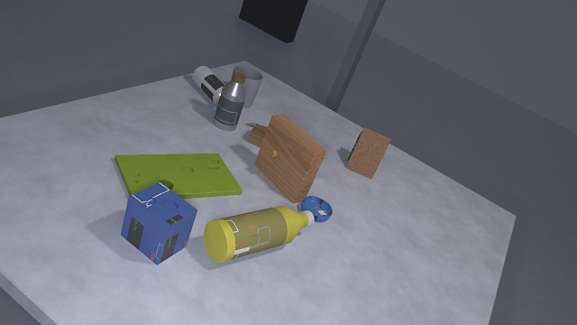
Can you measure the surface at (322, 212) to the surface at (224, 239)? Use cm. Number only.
28.8

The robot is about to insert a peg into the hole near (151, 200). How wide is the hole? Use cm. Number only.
1.6

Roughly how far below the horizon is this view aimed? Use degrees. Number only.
30

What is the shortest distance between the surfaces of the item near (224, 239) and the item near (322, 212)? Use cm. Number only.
3.9

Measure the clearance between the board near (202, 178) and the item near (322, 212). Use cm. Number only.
12.0

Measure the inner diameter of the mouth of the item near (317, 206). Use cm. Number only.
6.1

